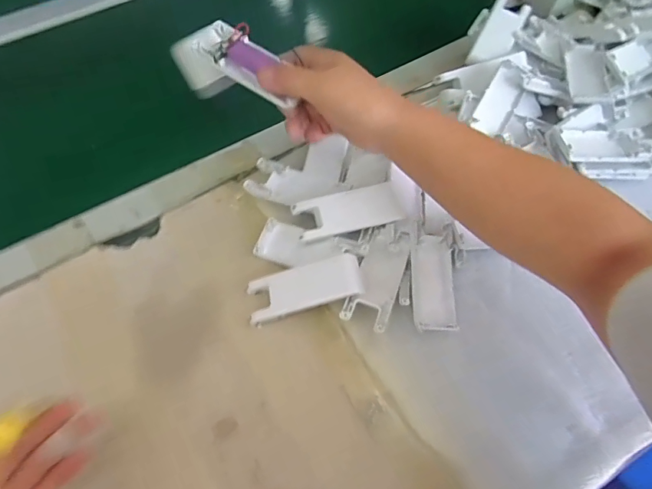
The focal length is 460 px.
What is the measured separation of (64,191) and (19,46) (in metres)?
0.293

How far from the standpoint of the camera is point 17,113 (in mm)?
917

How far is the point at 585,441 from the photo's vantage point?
36.7 centimetres

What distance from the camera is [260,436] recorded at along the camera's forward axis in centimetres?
36.8

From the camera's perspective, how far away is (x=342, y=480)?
13.93 inches

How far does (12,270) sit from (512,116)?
1.700 ft

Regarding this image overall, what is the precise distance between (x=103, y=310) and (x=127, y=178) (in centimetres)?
73.0

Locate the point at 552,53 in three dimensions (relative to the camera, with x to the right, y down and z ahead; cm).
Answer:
(24.9, -21.0, 50.7)

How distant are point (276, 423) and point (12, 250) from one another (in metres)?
0.298

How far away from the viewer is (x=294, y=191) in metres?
0.453

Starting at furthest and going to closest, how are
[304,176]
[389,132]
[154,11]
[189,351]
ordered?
[154,11] > [304,176] > [189,351] > [389,132]

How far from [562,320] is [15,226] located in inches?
40.25

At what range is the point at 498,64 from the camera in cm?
47.9

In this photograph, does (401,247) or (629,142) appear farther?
(629,142)

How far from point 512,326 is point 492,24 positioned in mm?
346

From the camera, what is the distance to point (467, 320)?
1.330 feet

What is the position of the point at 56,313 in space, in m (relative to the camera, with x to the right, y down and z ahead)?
(-0.239, 0.062, 0.410)

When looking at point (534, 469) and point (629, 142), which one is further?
point (629, 142)

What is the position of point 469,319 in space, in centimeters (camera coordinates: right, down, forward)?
(12.6, 6.6, 40.6)

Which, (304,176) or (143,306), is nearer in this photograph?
(143,306)

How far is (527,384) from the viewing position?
15.14 inches

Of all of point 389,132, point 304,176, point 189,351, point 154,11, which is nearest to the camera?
point 389,132

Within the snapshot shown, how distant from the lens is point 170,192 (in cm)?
47.8
